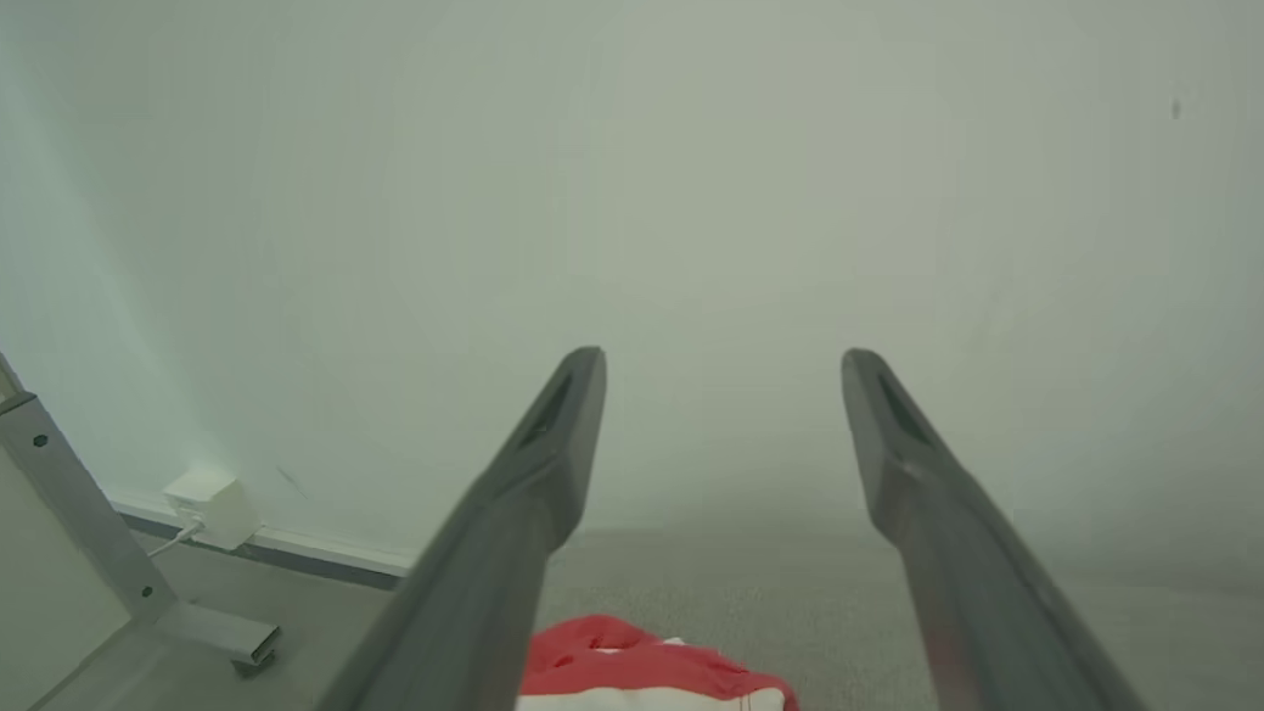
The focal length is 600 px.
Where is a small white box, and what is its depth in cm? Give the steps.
Location: (207, 496)
Endpoints: (188, 470), (240, 544)
Span in the image = sqrt((240 - 188)^2 + (544 - 470)^2) = 90 px
Physical span ≈ 11.7 cm
Distance from the camera = focal length * physical span / span in the image = 600 * 11.7 / 90 = 78.0 cm
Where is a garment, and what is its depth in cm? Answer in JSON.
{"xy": [687, 709], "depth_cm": 21.1}
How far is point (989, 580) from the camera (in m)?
0.063
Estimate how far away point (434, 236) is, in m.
0.517
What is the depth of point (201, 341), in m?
0.665
